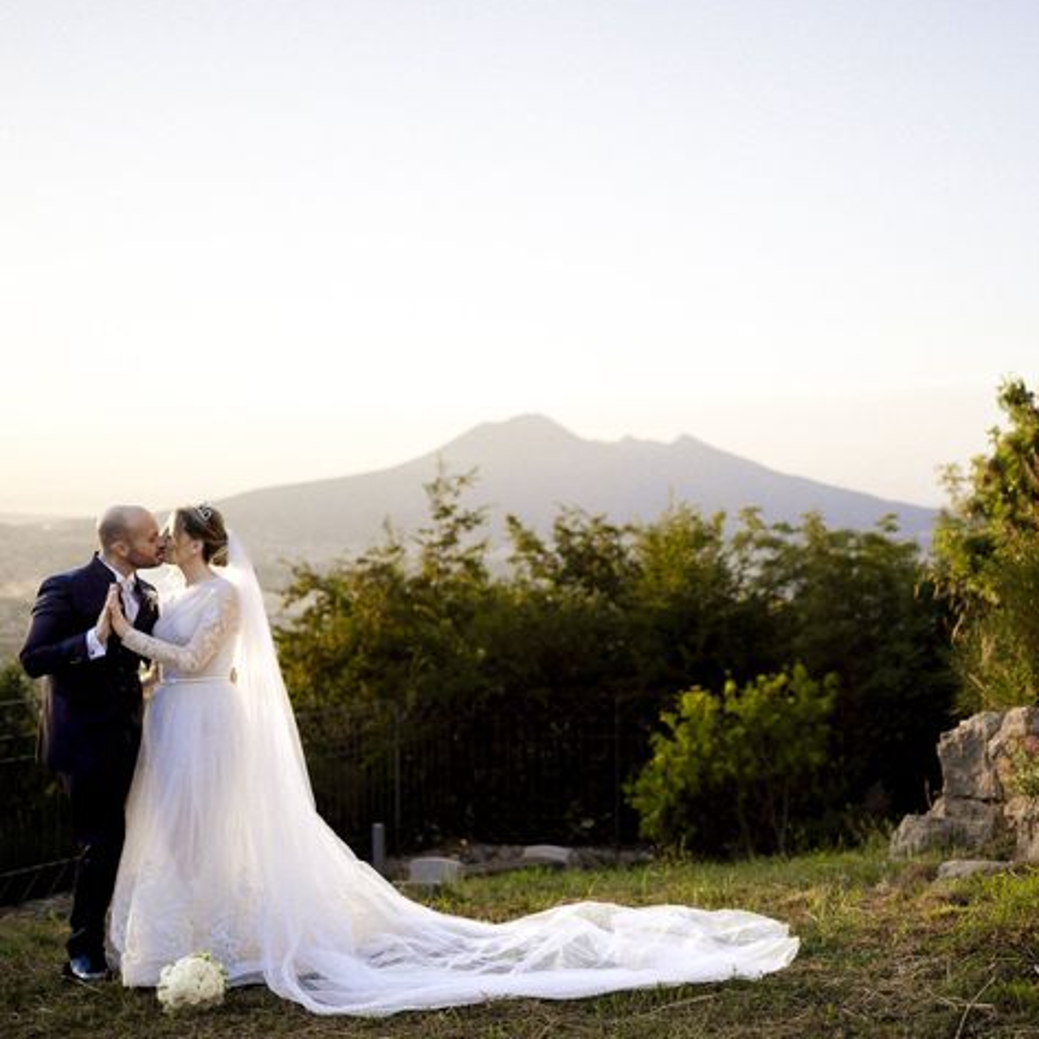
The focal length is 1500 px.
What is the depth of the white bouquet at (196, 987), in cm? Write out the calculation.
Edge pixels: (156, 986), (228, 986)
Actual size ~ 33.8 cm
Apparent size = 228 - 156 = 72 px
Distance from the camera = focal length * actual size / apparent size = 1500 * 33.8 / 72 = 704.2 cm
